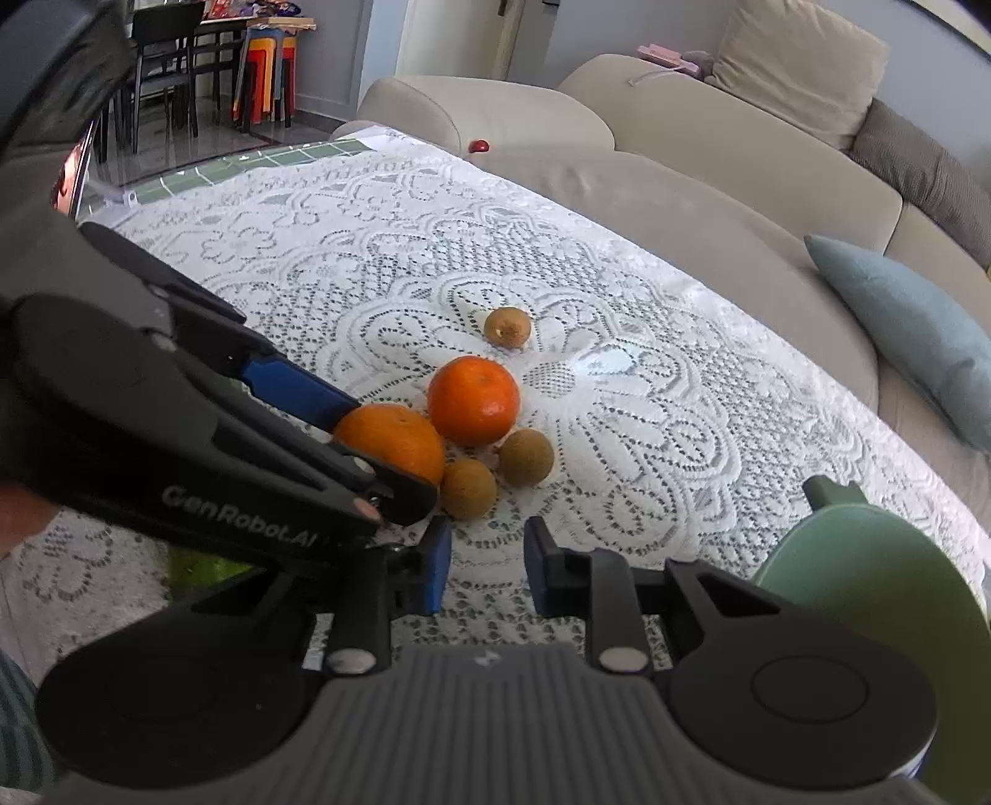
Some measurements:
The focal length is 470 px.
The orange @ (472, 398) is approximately 4.2 centimetres in width.
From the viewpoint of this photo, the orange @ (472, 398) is 20.5 centimetres away.
